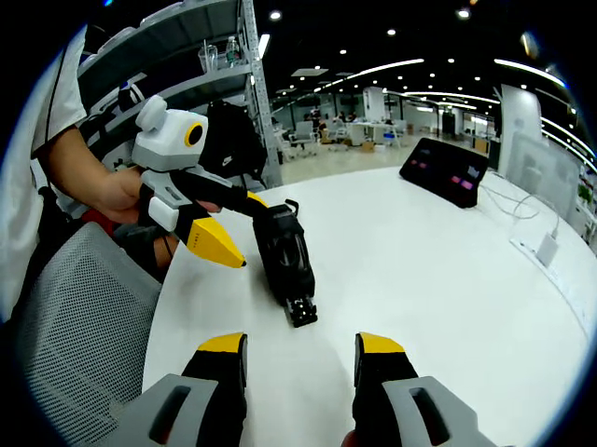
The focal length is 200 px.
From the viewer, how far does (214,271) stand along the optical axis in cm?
27.3

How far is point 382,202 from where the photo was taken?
0.373 metres

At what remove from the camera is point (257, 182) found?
1036 millimetres

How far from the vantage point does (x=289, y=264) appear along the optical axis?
0.190m

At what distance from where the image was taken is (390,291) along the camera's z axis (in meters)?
0.193

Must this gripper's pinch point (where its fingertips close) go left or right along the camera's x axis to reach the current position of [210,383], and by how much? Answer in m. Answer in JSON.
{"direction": "left", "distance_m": 0.040}

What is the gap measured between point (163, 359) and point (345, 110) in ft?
21.243

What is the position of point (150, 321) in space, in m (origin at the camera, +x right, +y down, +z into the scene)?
(-0.221, 0.126, 0.207)

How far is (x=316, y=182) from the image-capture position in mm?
514

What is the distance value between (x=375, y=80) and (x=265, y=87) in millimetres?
5857

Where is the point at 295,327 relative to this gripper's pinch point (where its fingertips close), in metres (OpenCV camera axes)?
(-0.010, 0.028, 0.054)

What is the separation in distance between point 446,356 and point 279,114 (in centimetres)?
620.9

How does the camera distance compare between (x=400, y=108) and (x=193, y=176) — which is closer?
(x=193, y=176)

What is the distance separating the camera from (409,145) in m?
4.017

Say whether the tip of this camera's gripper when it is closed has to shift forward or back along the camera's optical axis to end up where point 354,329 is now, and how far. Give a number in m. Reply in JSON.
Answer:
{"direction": "forward", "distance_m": 0.041}

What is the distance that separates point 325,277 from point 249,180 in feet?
3.008

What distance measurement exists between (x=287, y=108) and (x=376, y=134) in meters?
2.806

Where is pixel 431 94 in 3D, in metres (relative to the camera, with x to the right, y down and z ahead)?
(3.790, -4.145, 3.678)

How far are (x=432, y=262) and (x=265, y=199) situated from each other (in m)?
0.383

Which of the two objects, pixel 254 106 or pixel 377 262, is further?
pixel 254 106

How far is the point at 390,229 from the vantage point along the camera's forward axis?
0.291 metres

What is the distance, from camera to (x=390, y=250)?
250 mm

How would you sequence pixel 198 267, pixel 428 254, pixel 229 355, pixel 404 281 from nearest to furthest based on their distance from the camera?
pixel 229 355 → pixel 404 281 → pixel 428 254 → pixel 198 267

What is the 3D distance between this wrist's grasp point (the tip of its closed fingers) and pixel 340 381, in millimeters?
62

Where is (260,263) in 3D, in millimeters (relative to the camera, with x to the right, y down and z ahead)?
(-58, 38, 276)

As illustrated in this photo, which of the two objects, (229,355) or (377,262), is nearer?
(229,355)

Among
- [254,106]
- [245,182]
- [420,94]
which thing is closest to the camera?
[245,182]
